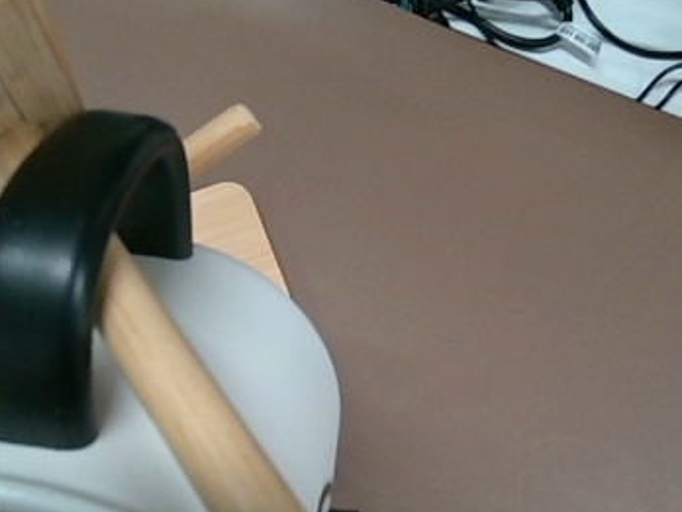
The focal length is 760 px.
If I drew a straight line from the surface at (x=514, y=204) to the surface at (x=77, y=410), how long would it be? Give it in millimetres. Roughly is fine. Digits only.
Answer: 403
how far away is the surface at (x=142, y=320) from the camera in this shot
Give it in millimetres. Roughly is fine. Digits only.
Answer: 111
I need to know: is the surface at (x=112, y=191) nearer the camera than the surface at (x=514, y=204) is? Write 1 for yes and 0 for no.
Answer: 1
